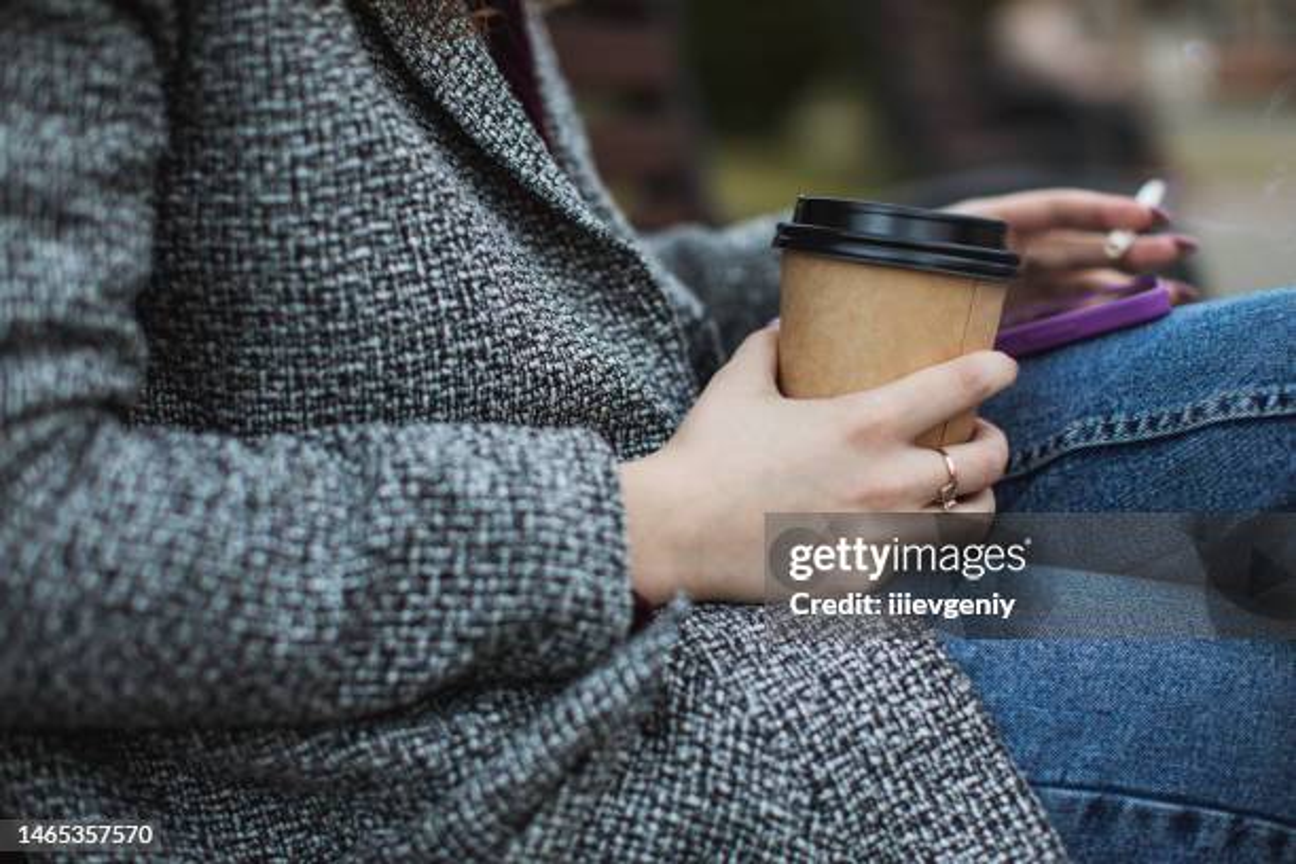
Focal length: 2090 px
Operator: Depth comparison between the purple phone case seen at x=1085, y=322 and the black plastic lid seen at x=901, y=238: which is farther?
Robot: The purple phone case
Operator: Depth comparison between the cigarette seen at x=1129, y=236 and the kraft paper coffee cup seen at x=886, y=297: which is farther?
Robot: The cigarette
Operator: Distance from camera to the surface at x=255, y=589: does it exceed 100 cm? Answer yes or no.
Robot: No
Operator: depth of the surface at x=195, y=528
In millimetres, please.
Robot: 667 mm
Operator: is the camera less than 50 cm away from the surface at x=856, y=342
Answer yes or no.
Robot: No
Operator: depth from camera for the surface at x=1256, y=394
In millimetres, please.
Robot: 792 mm
